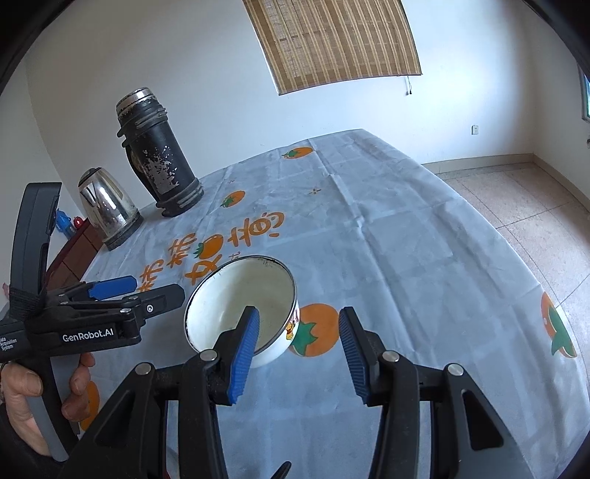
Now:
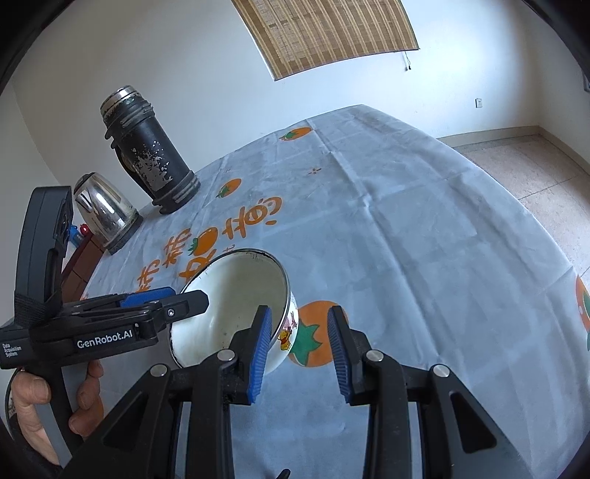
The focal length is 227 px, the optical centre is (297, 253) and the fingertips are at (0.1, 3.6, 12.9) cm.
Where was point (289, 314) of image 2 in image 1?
[295, 311]
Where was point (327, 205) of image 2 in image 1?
[326, 223]
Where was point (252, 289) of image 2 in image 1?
[259, 291]
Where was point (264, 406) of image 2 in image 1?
[266, 389]
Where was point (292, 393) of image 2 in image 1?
[292, 378]
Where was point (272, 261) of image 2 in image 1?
[281, 267]
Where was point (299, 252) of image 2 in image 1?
[300, 262]
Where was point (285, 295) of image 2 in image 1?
[292, 296]
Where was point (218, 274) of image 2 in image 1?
[230, 275]
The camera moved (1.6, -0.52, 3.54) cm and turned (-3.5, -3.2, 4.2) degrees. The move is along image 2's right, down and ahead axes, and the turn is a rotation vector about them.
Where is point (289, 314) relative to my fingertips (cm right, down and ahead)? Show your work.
Same point in image 1: (295, 311)
Lens distortion: small
Without the rotation = (295, 311) rotated by (3.5, 3.2, -4.2) degrees = (311, 296)
Shift in x = 311 − 289 = 22 px
Pixels from centre = 311 − 297 = 14 px
Depth = (focal length × move right − pixels from centre × move ahead) ÷ shift = (227 × 1.6 − 14 × 3.54) ÷ 22 = (363.2 − 49.56) ÷ 22 = 313.64 ÷ 22 = 14.3 cm
Right of the camera = (x − centre x) × depth ÷ focal length = (289 − 297) × 14.3 ÷ 227 = -0.5 cm
Down from the camera = (y − centre y) × depth ÷ focal length = (314 − 253) × 14.3 ÷ 227 = 3.8 cm
From the fingertips = (right, down, depth) − fingertips = (-0.5, 3.8, 14.3) − (0.1, 3.6, 12.9) = (-0.6, 0.2, 1.4) cm
If I closed now, would that point be between the fingertips? maybe
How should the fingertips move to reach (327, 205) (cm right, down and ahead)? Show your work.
Same point in image 1: (326, 223)
Lens distortion: too large to triangulate
Estimated depth ≈ 26.0 cm
Right of the camera ≈ 3.6 cm
Down from the camera ≈ -5.7 cm
From the fingertips = (right, down, depth) − fingertips = (3.6, -5.7, 26.0) − (0.1, 3.6, 12.9) = (3.5, -9.3, 13.1) cm
If I closed now, would that point be between the fingertips? no
